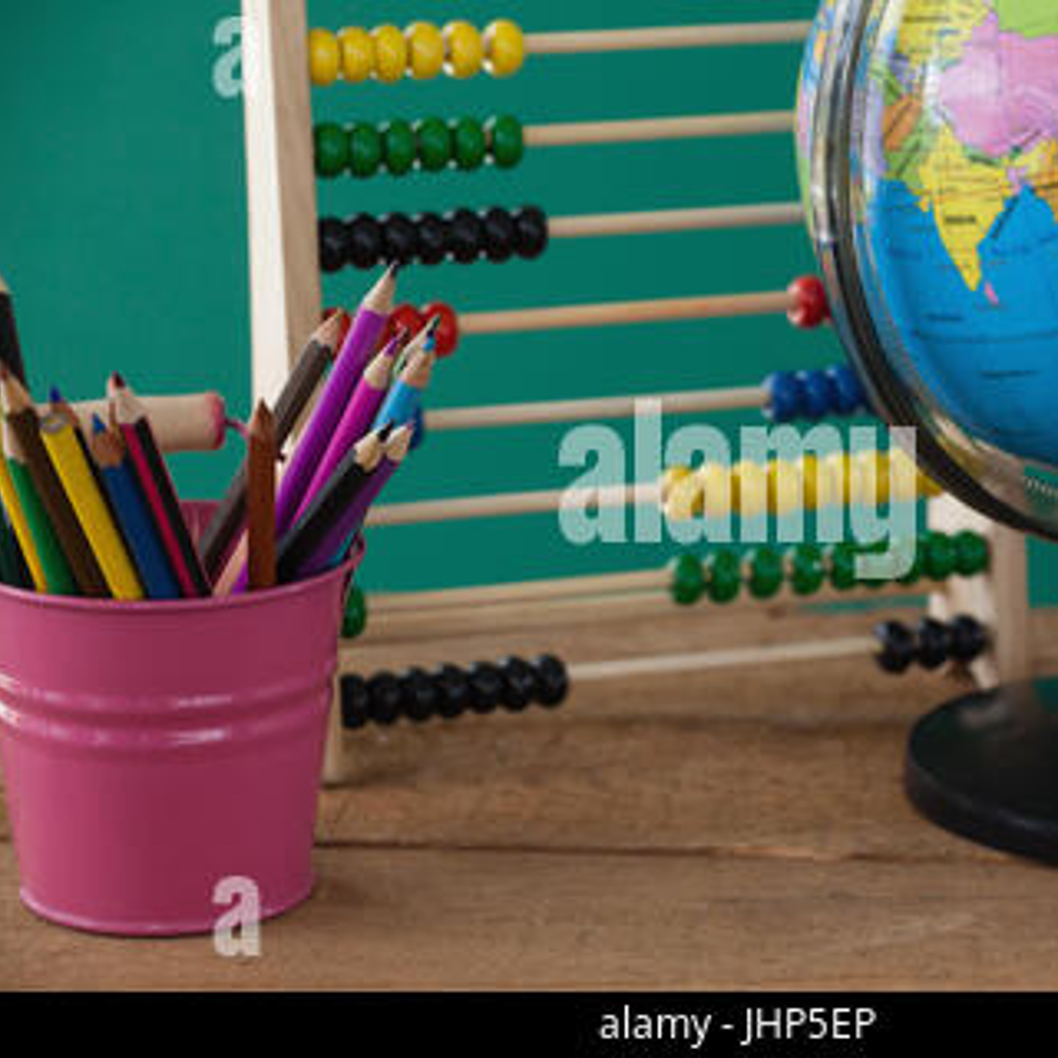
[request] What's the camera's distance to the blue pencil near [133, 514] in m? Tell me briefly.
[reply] Measured from the camera, the blue pencil near [133, 514] is 0.836 meters away.
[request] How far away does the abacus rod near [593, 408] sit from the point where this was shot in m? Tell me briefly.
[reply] From the viewpoint of this photo, the abacus rod near [593, 408] is 1.061 meters away.
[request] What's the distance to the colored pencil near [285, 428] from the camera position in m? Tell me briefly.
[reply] Measured from the camera, the colored pencil near [285, 428] is 0.889 meters away.
